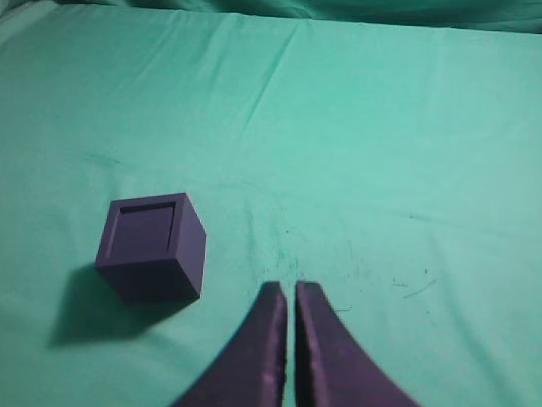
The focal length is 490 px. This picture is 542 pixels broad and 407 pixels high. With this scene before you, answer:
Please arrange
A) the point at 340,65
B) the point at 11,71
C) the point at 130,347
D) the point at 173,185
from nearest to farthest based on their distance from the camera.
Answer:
the point at 130,347 → the point at 173,185 → the point at 340,65 → the point at 11,71

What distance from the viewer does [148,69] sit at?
31.30 inches

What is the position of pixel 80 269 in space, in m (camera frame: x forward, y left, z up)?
(0.569, 0.212, -0.072)

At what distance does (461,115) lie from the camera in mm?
611

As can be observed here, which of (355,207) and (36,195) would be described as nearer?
(355,207)

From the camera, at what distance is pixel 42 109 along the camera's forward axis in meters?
0.777

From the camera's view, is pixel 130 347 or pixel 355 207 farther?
pixel 355 207

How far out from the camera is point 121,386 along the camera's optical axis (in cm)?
47.5

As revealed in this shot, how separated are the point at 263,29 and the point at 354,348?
782 mm

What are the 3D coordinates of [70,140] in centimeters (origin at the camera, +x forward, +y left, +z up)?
(71.8, 28.6, 9.0)

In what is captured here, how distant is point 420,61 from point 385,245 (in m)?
0.313

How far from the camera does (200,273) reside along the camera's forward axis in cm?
52.8

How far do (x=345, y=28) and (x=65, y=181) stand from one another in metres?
0.471

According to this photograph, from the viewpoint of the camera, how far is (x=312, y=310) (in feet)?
0.327

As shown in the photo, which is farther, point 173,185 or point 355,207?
point 173,185

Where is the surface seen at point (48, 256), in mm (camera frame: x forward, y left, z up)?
(589, 255, -60)

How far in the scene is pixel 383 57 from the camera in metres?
0.709

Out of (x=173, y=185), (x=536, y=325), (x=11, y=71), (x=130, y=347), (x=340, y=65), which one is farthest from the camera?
(x=11, y=71)

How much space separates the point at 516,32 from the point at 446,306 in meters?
0.467

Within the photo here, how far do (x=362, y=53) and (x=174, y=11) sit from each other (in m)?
0.376

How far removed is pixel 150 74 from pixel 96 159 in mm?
183

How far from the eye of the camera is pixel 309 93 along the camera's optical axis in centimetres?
68.9

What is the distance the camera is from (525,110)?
597mm
